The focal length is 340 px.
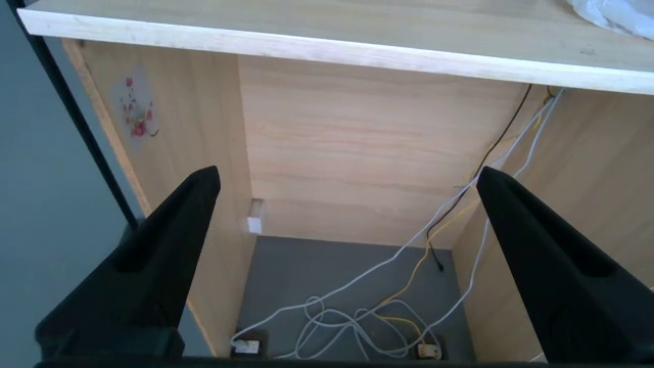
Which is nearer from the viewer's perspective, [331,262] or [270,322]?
[270,322]

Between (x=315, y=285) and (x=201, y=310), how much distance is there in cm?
53.4

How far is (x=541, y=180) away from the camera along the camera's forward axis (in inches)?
33.61

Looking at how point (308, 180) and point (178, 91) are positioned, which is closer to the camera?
point (178, 91)

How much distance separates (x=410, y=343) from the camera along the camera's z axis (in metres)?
1.110

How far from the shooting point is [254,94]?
2.856 feet

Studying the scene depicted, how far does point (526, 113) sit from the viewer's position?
868mm

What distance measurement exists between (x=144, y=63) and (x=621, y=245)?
32.59 inches

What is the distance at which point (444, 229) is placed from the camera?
4.059 feet

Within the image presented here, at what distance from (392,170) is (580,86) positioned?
2.615 ft

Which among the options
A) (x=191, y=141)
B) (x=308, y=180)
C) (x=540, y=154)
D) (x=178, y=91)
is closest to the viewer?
(x=178, y=91)

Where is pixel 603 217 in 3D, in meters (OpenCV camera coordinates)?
(0.534, 0.028, 0.683)

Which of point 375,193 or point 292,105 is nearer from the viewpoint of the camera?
point 292,105

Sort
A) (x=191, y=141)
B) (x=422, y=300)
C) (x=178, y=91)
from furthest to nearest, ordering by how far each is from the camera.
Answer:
(x=422, y=300) > (x=191, y=141) > (x=178, y=91)

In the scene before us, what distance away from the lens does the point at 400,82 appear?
0.839m

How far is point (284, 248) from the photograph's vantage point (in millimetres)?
1276

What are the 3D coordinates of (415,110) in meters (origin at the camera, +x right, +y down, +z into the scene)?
(0.225, -0.231, 0.894)

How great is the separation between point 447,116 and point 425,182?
9.52 inches

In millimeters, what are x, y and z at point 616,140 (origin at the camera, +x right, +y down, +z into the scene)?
(545, -118, 663)

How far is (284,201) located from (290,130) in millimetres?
293

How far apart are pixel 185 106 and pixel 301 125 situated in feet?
1.400

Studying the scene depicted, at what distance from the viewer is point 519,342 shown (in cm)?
90.6

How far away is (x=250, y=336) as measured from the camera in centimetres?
108.8
